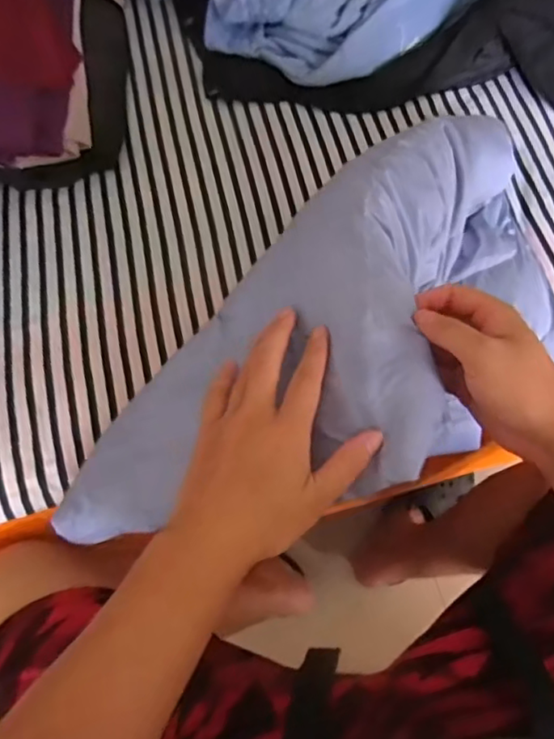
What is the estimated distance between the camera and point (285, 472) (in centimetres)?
37.6

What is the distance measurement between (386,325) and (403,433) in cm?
7.4

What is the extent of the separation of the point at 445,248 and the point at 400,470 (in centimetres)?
24.9

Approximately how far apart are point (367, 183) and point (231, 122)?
1.160 ft

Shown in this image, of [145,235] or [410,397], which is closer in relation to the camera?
[410,397]

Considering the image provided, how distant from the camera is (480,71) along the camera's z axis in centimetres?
72.5

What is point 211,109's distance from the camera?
2.502 ft

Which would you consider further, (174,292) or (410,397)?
(174,292)

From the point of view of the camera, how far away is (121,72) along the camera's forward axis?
31.28 inches

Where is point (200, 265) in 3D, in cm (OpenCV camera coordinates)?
(-8.5, -11.9, 67.8)

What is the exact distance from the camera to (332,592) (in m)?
0.919

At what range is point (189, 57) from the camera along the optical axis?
0.800m

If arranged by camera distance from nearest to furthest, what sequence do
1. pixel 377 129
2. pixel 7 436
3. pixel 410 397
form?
pixel 410 397 → pixel 7 436 → pixel 377 129

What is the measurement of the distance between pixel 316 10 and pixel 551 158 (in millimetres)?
345

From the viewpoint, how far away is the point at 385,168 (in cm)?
48.2

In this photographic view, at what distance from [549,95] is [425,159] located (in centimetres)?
34.1

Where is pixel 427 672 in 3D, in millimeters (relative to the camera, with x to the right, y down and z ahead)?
(114, 228, 442)

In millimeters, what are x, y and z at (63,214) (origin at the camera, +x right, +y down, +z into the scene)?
(-251, -185, 716)

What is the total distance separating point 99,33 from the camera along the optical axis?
790 millimetres

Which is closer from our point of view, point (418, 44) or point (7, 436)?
point (7, 436)

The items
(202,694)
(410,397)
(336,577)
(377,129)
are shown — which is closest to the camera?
(410,397)

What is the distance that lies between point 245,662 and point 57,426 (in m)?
0.287

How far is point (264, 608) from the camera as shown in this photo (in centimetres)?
82.4
